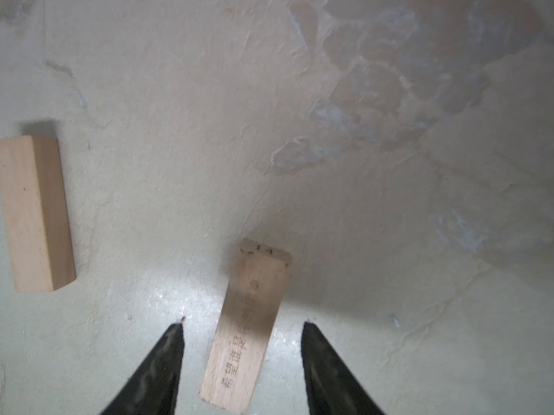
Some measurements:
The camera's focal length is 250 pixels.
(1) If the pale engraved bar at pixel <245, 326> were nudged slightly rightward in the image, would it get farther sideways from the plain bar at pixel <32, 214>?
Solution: Yes.
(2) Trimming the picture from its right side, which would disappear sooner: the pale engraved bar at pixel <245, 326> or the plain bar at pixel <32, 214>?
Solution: The pale engraved bar.
